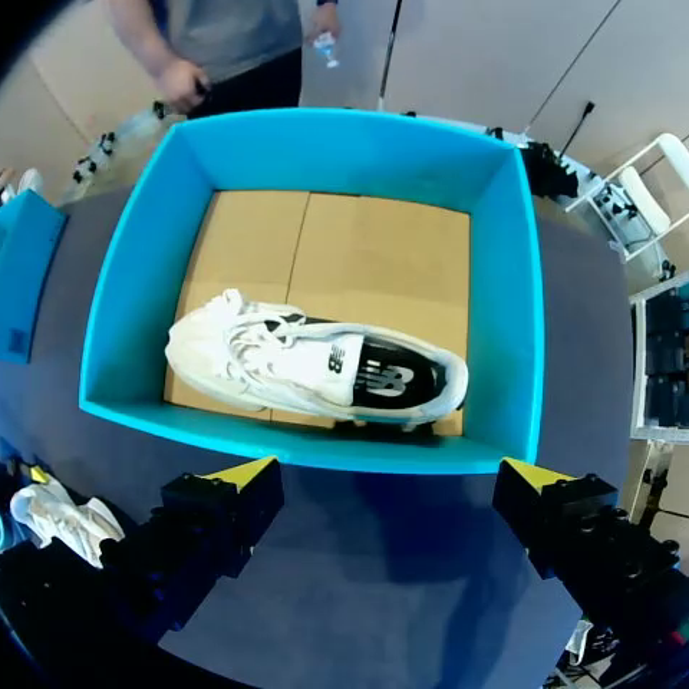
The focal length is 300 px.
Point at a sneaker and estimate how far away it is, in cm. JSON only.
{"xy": [253, 355], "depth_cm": 22.5}
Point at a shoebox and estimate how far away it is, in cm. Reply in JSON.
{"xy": [378, 257], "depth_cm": 34.1}
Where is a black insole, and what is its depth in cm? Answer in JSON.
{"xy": [396, 379], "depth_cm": 27.4}
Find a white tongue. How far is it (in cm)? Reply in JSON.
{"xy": [317, 365], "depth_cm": 21.8}
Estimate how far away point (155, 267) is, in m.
0.24
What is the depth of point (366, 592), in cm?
28.5
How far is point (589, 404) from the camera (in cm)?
36.0
